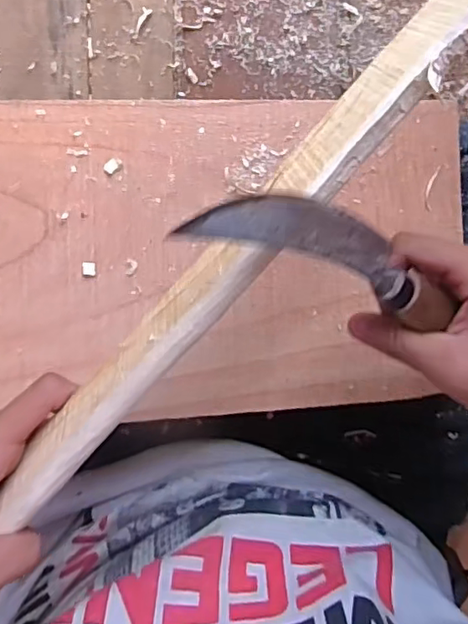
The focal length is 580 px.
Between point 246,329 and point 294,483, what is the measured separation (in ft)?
0.41

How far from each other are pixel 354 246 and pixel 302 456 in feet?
0.85

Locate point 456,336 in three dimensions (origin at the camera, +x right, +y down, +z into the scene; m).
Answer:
(0.106, 0.008, 0.286)

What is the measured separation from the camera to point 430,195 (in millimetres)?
389

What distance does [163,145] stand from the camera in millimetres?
363

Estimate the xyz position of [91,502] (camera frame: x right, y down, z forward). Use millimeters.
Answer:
(-100, 125, 456)

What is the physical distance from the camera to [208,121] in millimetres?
365

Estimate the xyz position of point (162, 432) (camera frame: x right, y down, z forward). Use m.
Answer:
(-0.053, 0.081, 0.469)

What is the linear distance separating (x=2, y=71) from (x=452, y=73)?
0.46m

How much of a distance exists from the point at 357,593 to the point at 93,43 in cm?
50.0

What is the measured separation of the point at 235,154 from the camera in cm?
37.0

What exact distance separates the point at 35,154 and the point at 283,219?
199 mm

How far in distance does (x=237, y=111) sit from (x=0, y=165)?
0.504 feet

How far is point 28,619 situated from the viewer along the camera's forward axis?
1.334ft

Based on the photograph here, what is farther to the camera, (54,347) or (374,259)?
(54,347)

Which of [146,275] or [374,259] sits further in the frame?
[146,275]

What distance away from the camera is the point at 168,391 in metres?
0.39

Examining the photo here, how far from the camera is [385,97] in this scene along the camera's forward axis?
0.729 feet

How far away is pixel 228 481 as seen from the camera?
436mm

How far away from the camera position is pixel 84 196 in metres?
0.36
